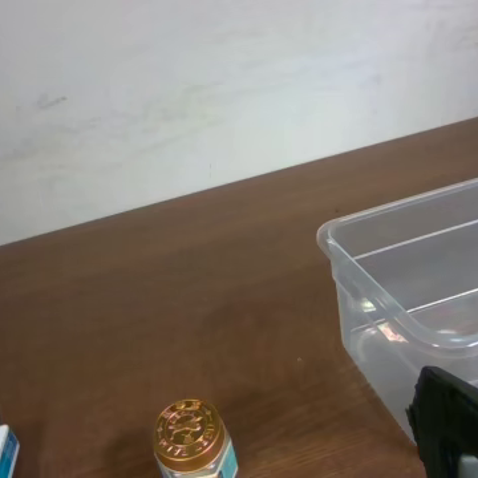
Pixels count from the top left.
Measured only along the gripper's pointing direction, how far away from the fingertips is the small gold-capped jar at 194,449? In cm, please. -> 8
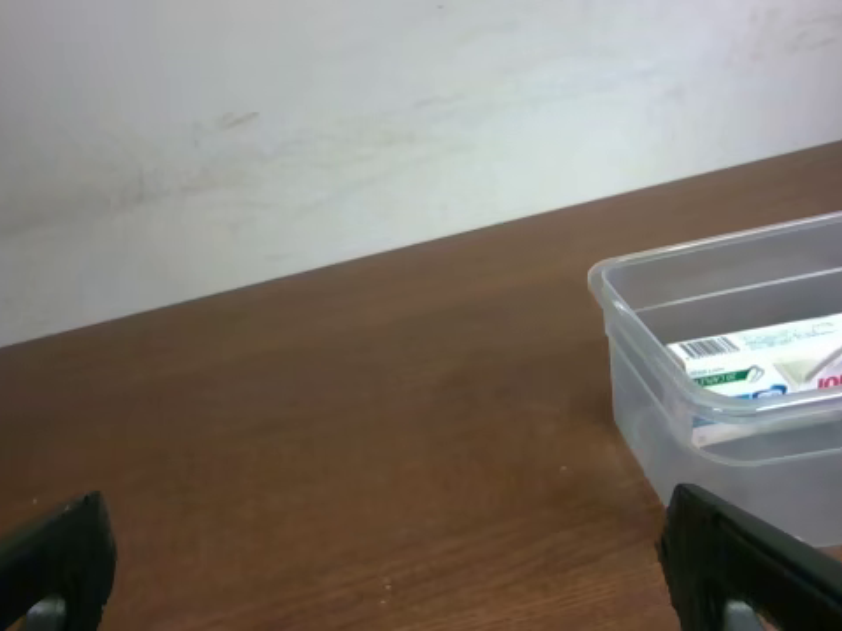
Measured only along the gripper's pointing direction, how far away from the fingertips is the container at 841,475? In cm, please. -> 10
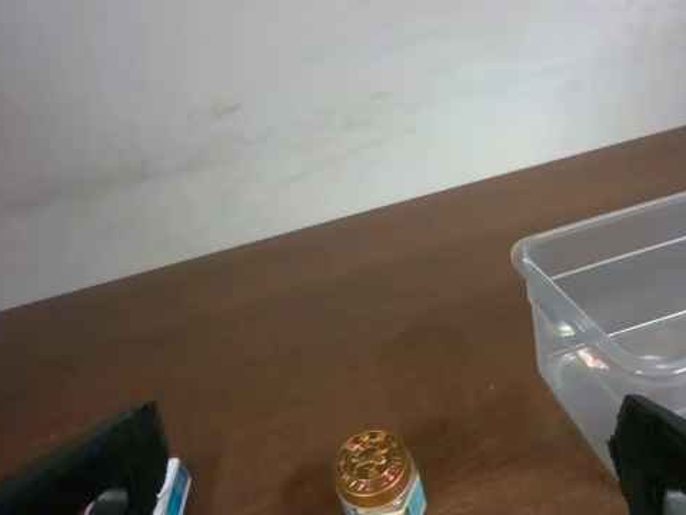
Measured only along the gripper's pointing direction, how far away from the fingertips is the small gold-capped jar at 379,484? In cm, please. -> 8
